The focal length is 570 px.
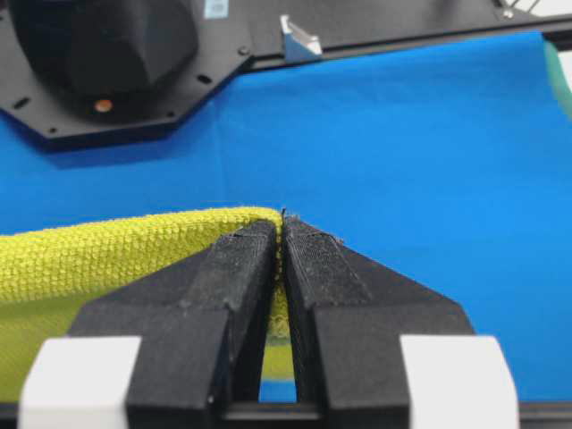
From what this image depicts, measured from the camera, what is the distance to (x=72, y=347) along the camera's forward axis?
0.238 feet

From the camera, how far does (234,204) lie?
355 mm

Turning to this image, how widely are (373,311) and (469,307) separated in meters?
0.255

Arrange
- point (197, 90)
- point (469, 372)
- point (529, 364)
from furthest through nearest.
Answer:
1. point (197, 90)
2. point (529, 364)
3. point (469, 372)

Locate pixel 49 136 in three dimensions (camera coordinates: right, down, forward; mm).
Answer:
(-145, -48, 365)

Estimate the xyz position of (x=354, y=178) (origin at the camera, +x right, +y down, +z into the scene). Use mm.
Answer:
(50, -21, 364)

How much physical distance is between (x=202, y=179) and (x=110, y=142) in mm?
68

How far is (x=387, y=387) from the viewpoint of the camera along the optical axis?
0.066 m

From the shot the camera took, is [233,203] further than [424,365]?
Yes

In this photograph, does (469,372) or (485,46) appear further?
(485,46)

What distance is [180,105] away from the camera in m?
0.380

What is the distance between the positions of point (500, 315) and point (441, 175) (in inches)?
3.81

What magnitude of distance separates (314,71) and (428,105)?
0.085m

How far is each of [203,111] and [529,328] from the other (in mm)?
247

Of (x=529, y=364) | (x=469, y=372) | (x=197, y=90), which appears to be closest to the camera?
(x=469, y=372)

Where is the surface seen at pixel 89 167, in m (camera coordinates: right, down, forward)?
(-0.123, -0.029, 0.375)

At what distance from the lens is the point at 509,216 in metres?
0.345

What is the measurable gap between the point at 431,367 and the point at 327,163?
306mm

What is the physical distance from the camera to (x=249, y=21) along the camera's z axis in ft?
1.455

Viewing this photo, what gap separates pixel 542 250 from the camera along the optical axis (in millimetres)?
332

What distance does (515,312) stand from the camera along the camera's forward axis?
311 millimetres

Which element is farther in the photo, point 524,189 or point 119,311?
point 524,189

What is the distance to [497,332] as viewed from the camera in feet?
1.001
